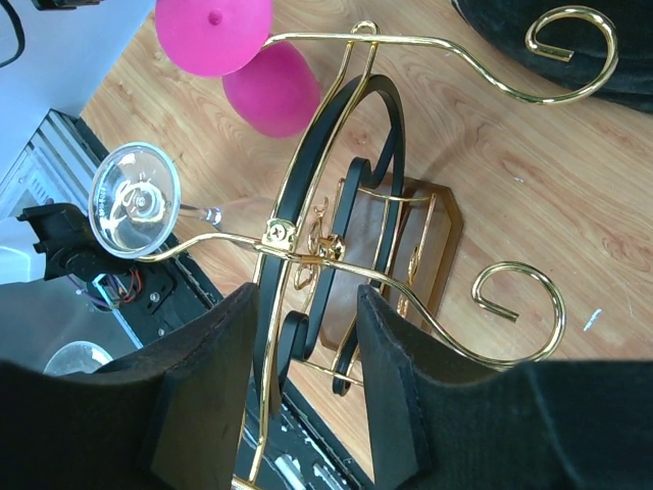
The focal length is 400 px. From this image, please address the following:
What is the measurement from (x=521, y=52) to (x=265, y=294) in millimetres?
309

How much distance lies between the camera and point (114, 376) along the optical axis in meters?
0.06

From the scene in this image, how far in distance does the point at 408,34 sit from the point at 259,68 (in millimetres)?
245

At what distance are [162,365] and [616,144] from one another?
46.5 centimetres

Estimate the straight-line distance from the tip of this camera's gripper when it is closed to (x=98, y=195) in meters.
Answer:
0.17

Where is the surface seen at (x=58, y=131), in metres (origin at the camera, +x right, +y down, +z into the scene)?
(-0.453, -0.190, 0.672)

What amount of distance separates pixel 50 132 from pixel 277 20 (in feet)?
1.47

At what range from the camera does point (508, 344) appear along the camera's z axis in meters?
0.41

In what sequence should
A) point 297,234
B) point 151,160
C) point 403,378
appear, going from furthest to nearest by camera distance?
point 151,160 > point 297,234 > point 403,378

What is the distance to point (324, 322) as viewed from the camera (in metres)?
0.48

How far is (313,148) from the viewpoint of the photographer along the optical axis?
19.4 cm

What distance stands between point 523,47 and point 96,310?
651 millimetres

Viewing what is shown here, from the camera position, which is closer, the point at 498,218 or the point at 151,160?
the point at 151,160

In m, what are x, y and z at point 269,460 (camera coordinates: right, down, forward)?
(-0.067, 0.274, 0.495)

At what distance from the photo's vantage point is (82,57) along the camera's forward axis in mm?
658

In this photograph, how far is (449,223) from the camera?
0.43m

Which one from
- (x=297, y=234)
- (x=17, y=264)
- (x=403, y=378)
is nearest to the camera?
(x=403, y=378)

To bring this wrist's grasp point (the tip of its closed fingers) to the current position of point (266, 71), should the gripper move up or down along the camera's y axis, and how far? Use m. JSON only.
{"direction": "up", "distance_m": 0.155}

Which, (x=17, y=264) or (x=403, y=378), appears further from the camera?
(x=17, y=264)

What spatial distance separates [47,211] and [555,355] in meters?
0.59

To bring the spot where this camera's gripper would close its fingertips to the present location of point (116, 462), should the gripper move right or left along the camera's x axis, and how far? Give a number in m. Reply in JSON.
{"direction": "left", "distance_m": 0.022}

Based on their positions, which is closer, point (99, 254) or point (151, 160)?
point (151, 160)

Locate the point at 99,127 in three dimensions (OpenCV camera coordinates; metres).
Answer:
(-0.364, -0.187, 0.639)

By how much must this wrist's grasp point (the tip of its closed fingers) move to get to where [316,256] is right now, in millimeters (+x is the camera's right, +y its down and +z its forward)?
(3, -12, 50)

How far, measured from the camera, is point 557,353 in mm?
395

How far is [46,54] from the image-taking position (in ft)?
2.03

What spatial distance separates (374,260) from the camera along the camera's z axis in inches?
17.21
